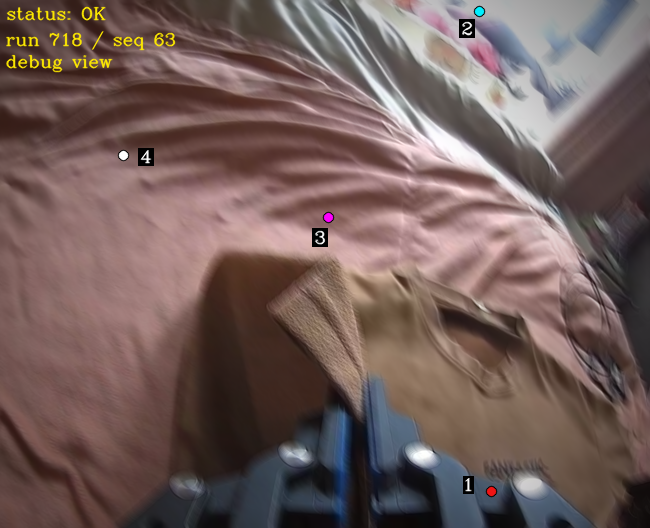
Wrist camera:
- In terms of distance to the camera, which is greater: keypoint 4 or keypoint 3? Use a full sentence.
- As for keypoint 4 and keypoint 3, the farther away is keypoint 3.
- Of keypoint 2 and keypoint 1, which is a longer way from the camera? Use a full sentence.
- Comparing how far keypoint 2 and keypoint 1 are from the camera, the farther is keypoint 2.
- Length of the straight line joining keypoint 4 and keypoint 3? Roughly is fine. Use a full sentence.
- Keypoint 4 and keypoint 3 are 0.21 m apart.
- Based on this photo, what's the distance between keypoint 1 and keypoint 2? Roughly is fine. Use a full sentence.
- Measured point to point, keypoint 1 and keypoint 2 are 1.79 m apart.
